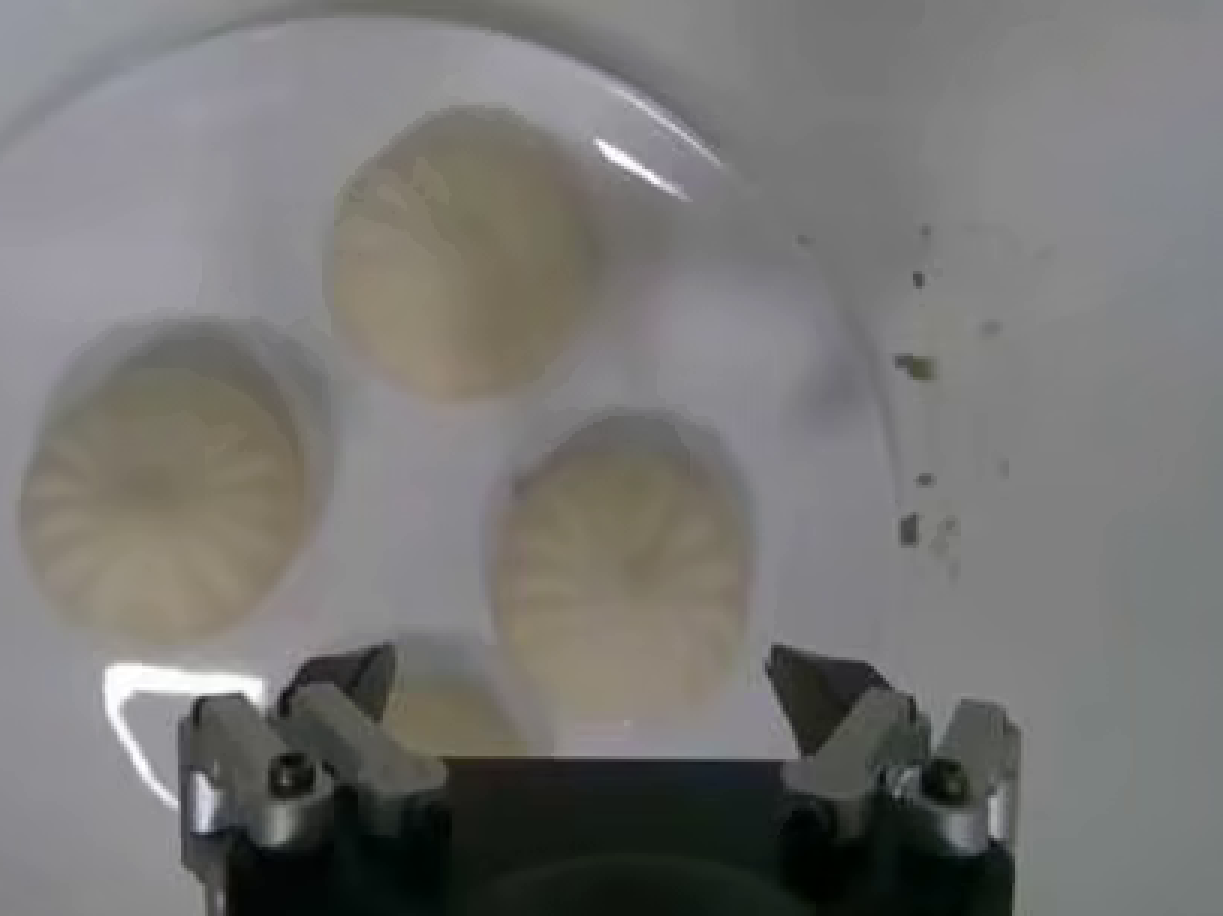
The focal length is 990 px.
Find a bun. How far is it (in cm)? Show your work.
Location: (471, 251)
Edges: (375, 355), (565, 146)
Apparent span = √((565 − 375)² + (355 − 146)²) = 282 px
Actual span ≈ 8.2 cm
Distance from the camera = focal length × actual span / apparent span = 990 × 8.2 / 282 = 28.8 cm
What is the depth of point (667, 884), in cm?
13.5
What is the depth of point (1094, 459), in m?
0.321
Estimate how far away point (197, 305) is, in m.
0.284
